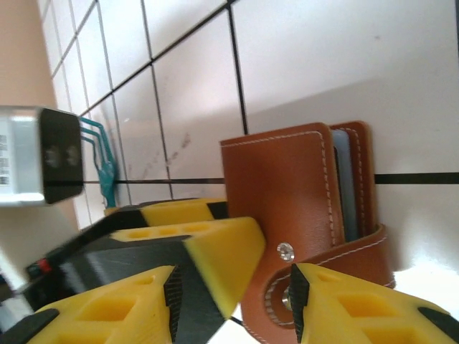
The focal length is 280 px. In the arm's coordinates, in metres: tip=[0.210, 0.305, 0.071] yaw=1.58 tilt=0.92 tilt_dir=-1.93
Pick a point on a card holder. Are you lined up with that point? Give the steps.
Card holder: pixel (287, 186)
Going straight down, the gripper lands at: (308, 245)
Gap right in the image ≈ -0.011 m
Gap up in the image ≈ 0.024 m
Image right, in the arm's axes = (cos(yaw), sin(yaw)) = (cos(1.58), sin(1.58)) = (-0.009, 1.000)
Image up, in the arm's axes = (-sin(yaw), cos(yaw)) = (-1.000, -0.009)
Move = gap right * image right + gap up * image up = -0.011 * (-0.009, 1.000) + 0.024 * (-1.000, -0.009) = (-0.024, -0.011) m
Goal = tip + move = (0.210, 0.305) + (-0.024, -0.011) = (0.186, 0.294) m
Length of the move = sqrt((-0.024)^2 + (-0.011)^2) = 0.026 m
Lined up (within 0.02 m)? 0.026 >= 0.02, so no
